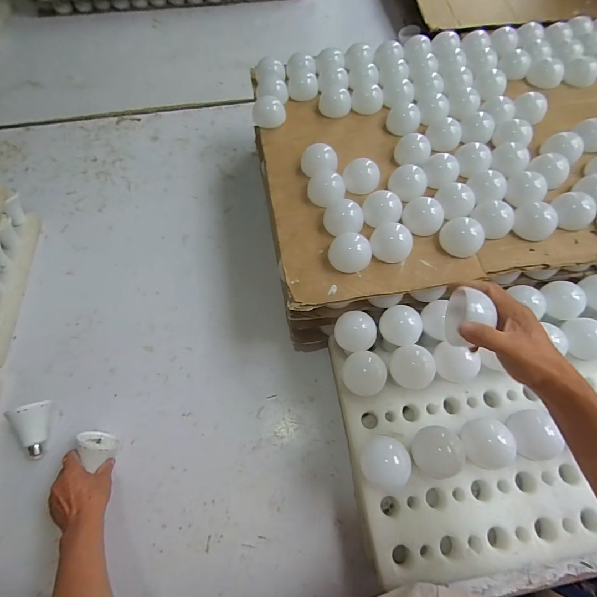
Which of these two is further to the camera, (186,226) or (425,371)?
(186,226)

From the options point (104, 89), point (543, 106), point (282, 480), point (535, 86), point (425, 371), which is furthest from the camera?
point (104, 89)

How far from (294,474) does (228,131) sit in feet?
2.930

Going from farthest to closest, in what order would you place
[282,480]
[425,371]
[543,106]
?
[543,106]
[282,480]
[425,371]

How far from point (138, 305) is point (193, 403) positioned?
24.8cm

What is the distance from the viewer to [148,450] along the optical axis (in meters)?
0.576

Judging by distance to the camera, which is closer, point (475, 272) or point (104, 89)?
point (475, 272)

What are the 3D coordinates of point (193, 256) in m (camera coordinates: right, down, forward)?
(-0.241, -0.097, 0.746)

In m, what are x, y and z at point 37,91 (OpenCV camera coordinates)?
(-0.802, -0.639, 1.004)

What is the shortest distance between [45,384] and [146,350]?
0.192m

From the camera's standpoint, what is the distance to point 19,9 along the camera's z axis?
4.138ft

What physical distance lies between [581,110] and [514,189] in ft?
1.113

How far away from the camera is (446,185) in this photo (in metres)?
0.563

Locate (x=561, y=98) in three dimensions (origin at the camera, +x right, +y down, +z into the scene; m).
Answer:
(0.559, -0.425, 0.692)

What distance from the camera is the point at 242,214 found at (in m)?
0.802

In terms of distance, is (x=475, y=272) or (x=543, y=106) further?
(x=543, y=106)

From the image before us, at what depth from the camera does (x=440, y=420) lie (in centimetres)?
51.5

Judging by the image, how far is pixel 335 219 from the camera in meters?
0.533

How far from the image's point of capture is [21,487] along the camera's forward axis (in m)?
0.550

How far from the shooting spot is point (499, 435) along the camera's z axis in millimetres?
442

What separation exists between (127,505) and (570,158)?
3.207ft

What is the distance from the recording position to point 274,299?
0.680 metres

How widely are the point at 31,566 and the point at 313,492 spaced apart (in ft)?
1.536
